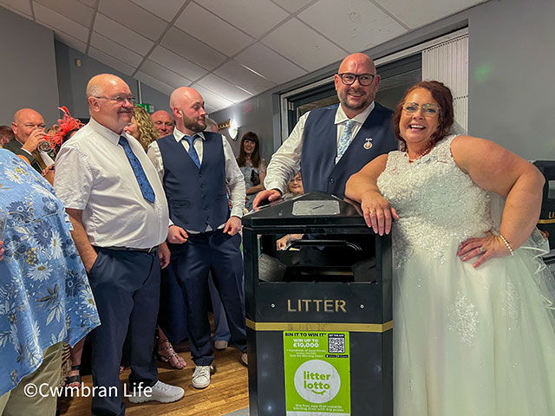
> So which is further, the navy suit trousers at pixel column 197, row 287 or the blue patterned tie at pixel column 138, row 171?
navy suit trousers
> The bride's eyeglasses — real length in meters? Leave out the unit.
0.13
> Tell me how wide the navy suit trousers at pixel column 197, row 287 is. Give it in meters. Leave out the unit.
0.34
